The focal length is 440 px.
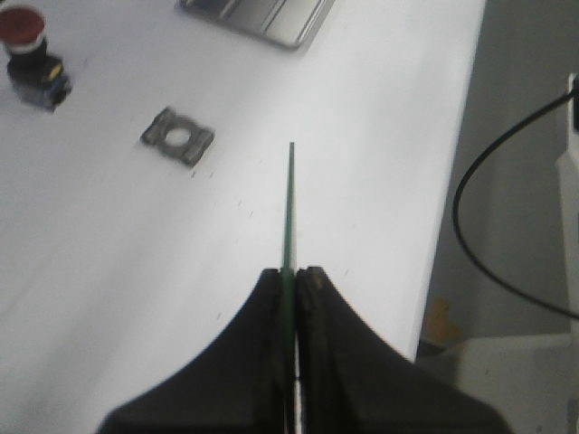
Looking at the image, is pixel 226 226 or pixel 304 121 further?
pixel 304 121

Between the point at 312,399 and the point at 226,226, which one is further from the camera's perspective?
the point at 226,226

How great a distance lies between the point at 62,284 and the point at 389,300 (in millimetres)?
240

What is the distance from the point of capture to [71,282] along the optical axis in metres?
0.320

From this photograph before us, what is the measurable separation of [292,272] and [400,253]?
253mm

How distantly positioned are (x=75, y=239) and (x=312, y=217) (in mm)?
185

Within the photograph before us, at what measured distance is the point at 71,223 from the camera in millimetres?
344

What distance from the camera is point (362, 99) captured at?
453mm

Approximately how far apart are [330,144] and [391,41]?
175mm

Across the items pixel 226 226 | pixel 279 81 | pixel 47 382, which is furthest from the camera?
pixel 279 81

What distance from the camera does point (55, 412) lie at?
0.903 ft

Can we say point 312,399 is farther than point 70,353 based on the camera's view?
No

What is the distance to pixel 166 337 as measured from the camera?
0.307m

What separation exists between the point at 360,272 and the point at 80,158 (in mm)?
251

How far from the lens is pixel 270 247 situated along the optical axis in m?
0.353

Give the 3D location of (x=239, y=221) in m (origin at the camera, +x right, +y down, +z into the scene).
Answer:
(-0.042, 0.020, 0.363)

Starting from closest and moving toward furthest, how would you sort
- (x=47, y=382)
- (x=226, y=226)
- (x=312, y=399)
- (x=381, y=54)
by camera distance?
(x=312, y=399) → (x=47, y=382) → (x=226, y=226) → (x=381, y=54)

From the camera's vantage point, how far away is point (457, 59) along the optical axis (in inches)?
19.82

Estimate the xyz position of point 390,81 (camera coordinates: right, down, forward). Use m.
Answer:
(0.106, -0.122, 0.472)

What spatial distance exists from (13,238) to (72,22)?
0.249 meters

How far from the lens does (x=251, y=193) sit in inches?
14.89

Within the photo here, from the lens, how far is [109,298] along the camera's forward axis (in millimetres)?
317

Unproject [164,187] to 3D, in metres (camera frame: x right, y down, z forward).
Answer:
(-0.105, -0.008, 0.371)
